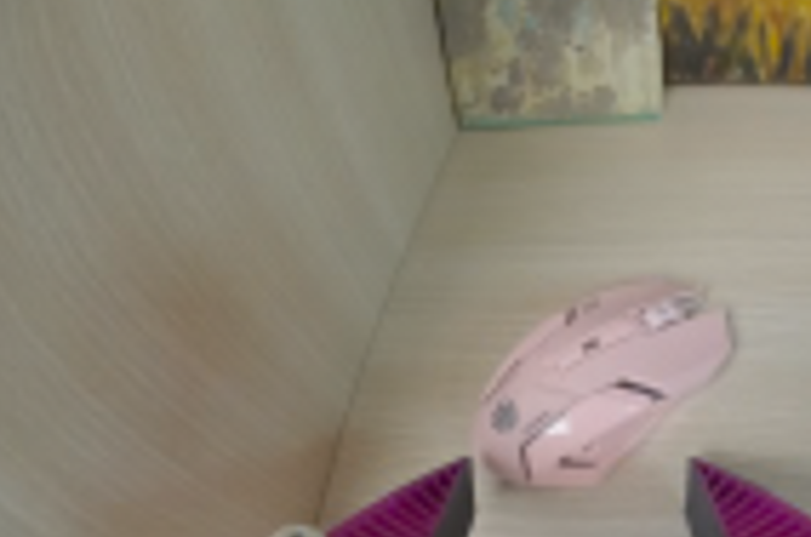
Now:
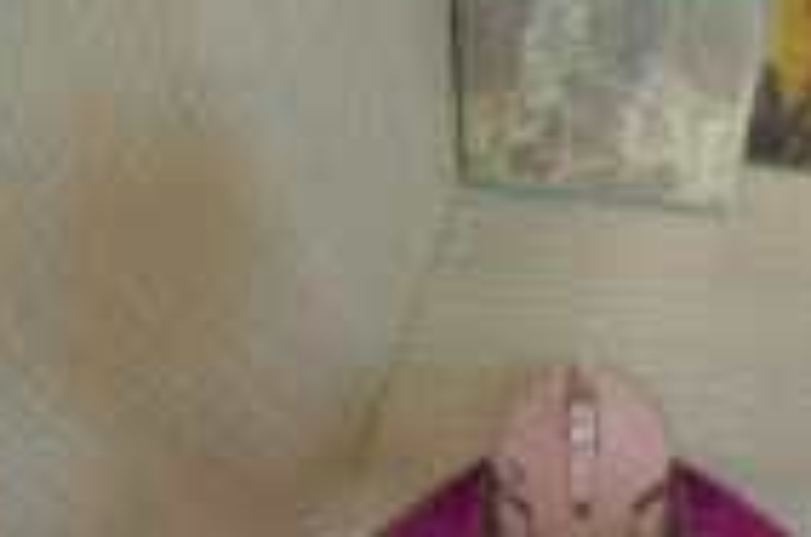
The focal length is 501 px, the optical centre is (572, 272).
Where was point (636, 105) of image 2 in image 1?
[572, 46]
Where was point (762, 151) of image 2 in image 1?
[684, 72]
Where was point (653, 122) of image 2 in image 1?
[587, 56]
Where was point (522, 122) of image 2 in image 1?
[493, 73]
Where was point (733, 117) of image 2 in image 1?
[644, 42]
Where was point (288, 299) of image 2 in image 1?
[335, 161]
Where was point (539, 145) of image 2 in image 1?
[509, 88]
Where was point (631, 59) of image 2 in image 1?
[562, 15]
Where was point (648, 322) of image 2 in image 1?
[593, 190]
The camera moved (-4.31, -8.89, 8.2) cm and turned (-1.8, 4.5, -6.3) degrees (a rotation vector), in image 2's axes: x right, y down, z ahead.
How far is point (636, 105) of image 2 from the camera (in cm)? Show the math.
Match in image 1: (572, 46)
Lens distortion: too large to triangulate
Estimated depth ≈ 26.0 cm
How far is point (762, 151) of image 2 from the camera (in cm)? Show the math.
Match in image 1: (684, 72)
Lens distortion: too large to triangulate
Estimated depth ≈ 30.8 cm
